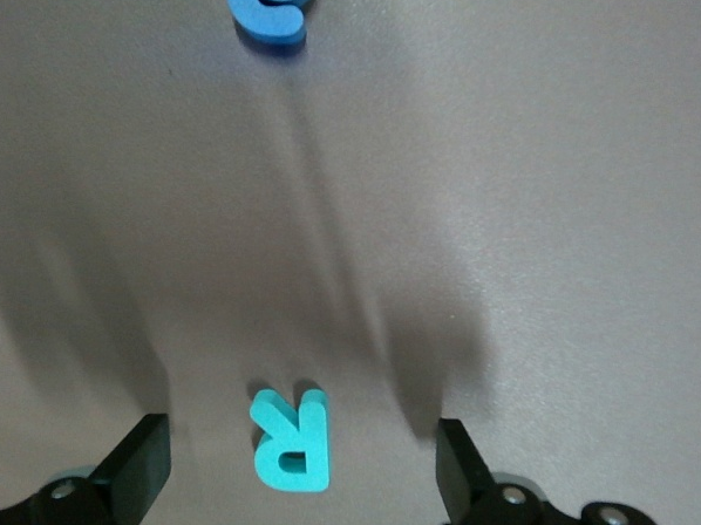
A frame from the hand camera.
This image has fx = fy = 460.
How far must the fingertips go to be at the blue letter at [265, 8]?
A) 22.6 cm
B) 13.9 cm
B) 13.9 cm
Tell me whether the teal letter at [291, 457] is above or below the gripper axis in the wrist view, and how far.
Down by 0.1 cm
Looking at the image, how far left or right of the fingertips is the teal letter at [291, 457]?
Left by 0.4 cm
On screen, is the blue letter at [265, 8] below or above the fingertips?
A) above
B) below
A) above
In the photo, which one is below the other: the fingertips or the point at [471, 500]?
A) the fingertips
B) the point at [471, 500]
B) the point at [471, 500]
